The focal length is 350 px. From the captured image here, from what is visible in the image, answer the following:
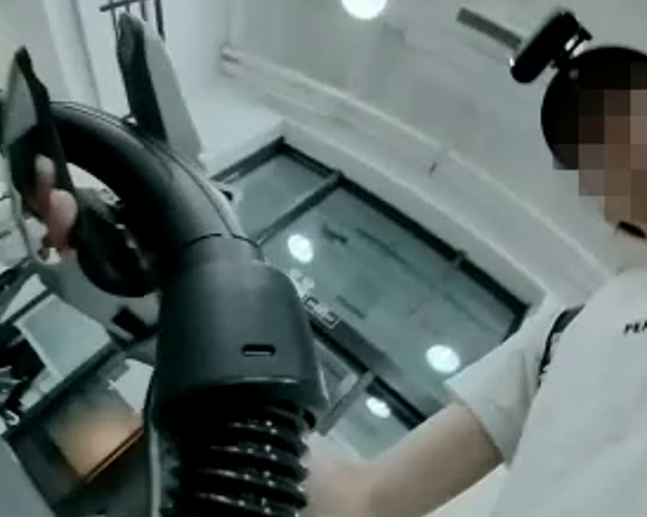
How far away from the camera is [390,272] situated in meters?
4.04

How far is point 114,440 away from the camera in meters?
2.15

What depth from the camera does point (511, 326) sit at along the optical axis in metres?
4.01

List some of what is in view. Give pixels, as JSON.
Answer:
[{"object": "curved cuff", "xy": [234, 324]}]

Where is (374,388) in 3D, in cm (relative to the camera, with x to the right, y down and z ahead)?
(46.8, 108.4, 299.0)

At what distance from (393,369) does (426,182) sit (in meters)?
2.38

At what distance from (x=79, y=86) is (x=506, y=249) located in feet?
16.00

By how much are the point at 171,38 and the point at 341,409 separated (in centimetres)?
459.0

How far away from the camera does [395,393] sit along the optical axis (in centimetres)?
295.2

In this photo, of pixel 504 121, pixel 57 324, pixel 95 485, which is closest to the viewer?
pixel 95 485

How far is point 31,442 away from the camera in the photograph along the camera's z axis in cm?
191.9

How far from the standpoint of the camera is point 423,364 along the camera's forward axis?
3395 millimetres

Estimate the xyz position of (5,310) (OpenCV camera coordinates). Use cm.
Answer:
(-261.0, 31.0, 220.6)

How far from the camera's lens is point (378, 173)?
4.48 metres

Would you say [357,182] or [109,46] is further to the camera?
[357,182]

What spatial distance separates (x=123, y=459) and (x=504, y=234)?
4.47m

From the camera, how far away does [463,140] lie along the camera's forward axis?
4.34 m

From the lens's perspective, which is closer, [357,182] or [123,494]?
[123,494]
